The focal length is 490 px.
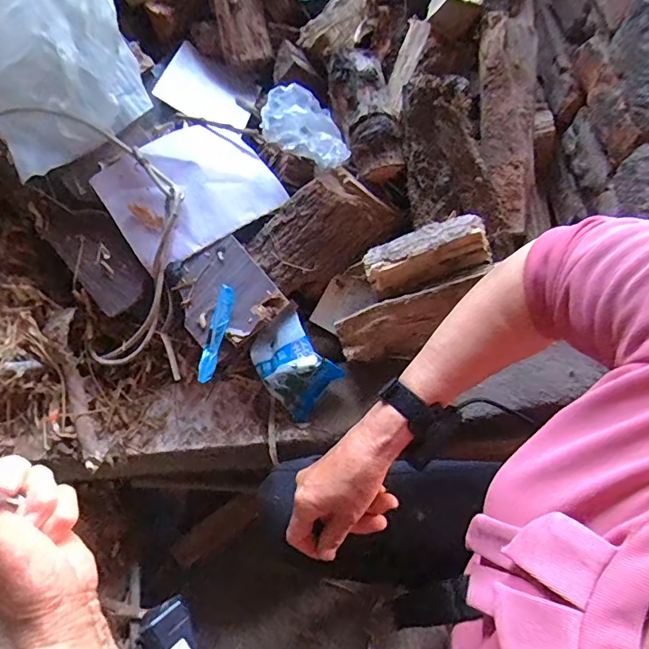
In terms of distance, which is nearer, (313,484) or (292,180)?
(313,484)

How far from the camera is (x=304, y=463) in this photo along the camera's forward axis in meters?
0.510

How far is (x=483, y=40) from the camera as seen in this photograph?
58.3 cm

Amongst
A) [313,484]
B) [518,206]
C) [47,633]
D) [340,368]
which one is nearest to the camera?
[47,633]

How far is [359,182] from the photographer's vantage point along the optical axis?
598mm

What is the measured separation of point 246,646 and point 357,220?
2.378ft

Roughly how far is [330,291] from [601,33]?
41.6 centimetres

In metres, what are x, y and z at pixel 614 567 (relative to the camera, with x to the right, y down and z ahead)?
(0.128, 0.107, 0.214)

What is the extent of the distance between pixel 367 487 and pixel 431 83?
0.442 m

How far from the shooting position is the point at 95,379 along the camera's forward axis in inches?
25.39

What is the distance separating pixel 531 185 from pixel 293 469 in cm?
43.7

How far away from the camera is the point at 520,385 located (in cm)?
54.6

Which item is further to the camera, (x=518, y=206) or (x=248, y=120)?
(x=248, y=120)

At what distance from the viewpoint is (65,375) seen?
2.060 ft

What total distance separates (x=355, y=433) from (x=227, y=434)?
0.272 m

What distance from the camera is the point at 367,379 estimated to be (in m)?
0.631

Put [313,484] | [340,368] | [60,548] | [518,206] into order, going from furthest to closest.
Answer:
[340,368]
[518,206]
[313,484]
[60,548]

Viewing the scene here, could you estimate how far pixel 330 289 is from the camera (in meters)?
0.663

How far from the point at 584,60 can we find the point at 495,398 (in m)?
0.393

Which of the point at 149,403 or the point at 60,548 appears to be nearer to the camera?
the point at 60,548

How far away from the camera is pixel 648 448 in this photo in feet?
0.774

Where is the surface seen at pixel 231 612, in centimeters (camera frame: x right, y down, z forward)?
(-16.0, 49.3, 83.0)

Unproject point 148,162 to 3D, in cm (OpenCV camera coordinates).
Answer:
(-21.1, -19.4, 58.0)
